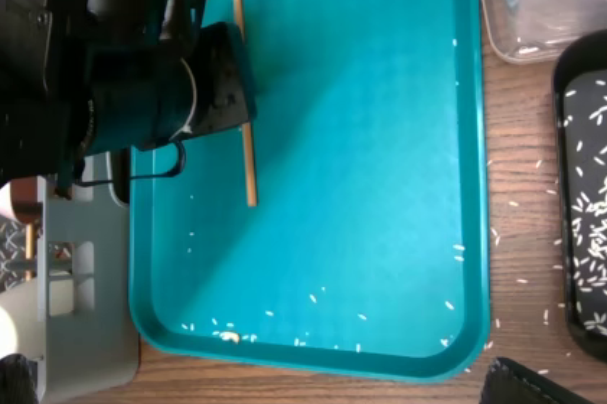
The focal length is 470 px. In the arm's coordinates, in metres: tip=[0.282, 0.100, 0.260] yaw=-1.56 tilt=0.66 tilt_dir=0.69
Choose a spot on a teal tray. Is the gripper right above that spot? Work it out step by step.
Teal tray: at (325, 271)
Spot straight below the gripper: (419, 283)
Gap right in the image ~ -0.071 m
Gap up in the image ~ 0.007 m
Image right, in the arm's axes = (cos(yaw), sin(yaw)) = (cos(-1.56), sin(-1.56)) = (0.011, -1.000)
Image up, in the arm's axes = (-sin(yaw), cos(yaw)) = (1.000, 0.011)
Move = gap right * image right + gap up * image up = -0.071 * (0.011, -1.000) + 0.007 * (1.000, 0.011) = (0.006, 0.071) m
Target = tip + move = (0.282, 0.100) + (0.006, 0.071) = (0.288, 0.171) m
Length of the move = sqrt(0.006**2 + 0.071**2) = 0.071 m
Lined up (within 0.02 m)? 0.071 >= 0.02, so no
